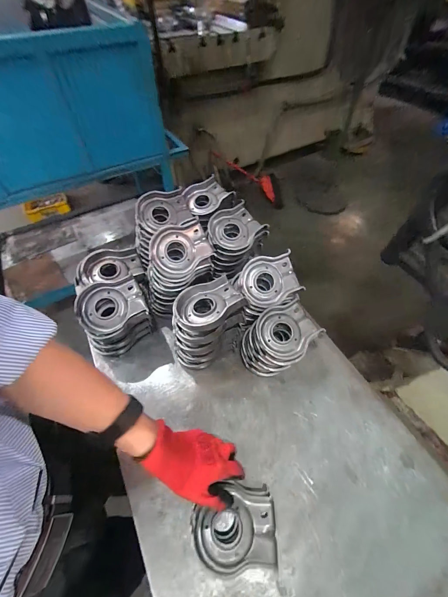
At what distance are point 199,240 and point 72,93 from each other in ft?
2.798

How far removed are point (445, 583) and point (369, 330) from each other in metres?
1.194

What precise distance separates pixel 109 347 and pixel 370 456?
21.82 inches

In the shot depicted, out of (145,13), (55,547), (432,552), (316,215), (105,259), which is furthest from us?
(316,215)

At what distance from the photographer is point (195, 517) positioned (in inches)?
15.75

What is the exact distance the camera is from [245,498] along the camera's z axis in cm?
41.3

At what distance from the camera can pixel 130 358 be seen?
1.858ft

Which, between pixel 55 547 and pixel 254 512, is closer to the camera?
pixel 55 547

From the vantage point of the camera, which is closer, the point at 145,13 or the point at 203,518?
the point at 203,518

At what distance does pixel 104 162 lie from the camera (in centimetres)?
108.9

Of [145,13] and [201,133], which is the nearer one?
[145,13]

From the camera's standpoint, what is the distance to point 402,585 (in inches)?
14.60

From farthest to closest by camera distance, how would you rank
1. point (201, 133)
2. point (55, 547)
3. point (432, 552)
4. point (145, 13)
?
1. point (201, 133)
2. point (145, 13)
3. point (432, 552)
4. point (55, 547)

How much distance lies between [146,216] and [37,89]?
755 mm

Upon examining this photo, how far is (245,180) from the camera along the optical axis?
2.225 m

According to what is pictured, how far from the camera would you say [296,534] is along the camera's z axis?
41.0 cm

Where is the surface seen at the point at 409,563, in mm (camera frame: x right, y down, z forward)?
(279, 398, 384)

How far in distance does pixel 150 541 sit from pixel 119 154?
4.075ft

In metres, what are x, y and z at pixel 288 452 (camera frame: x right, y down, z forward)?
(0.120, 0.287, 0.474)

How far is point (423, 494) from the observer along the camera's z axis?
42.9 cm

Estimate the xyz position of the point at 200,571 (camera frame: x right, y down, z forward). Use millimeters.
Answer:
(-36, 409, 383)

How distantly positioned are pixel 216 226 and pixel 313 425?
47.4 centimetres

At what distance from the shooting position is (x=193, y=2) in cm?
149.4
